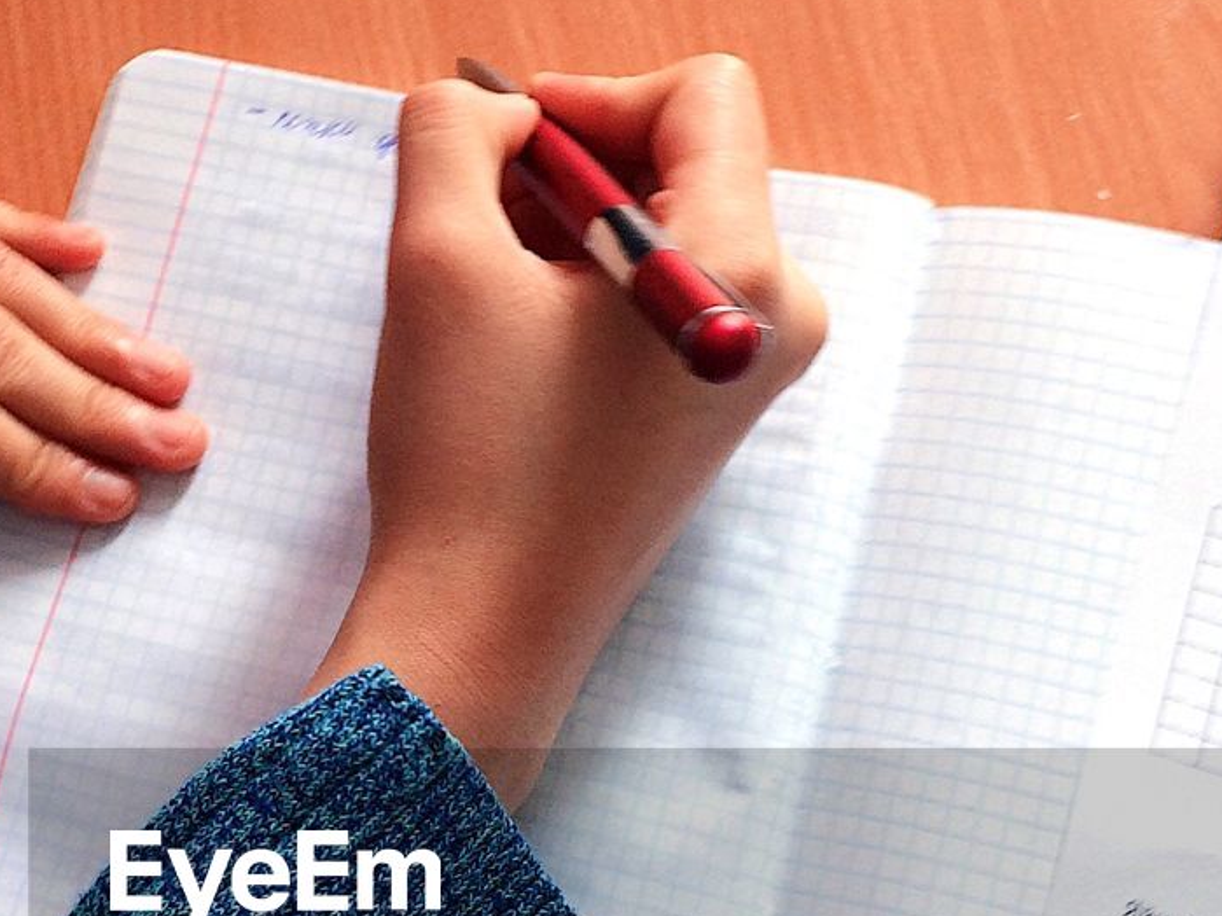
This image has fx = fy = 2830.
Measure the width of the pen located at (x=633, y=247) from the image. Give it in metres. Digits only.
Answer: 0.013
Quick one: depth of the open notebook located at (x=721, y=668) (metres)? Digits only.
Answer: 0.534
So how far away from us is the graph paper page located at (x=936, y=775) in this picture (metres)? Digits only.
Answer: 0.525
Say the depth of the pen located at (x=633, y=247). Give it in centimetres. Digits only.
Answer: 51.1
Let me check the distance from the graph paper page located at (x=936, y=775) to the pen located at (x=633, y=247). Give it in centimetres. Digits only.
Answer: 11.2
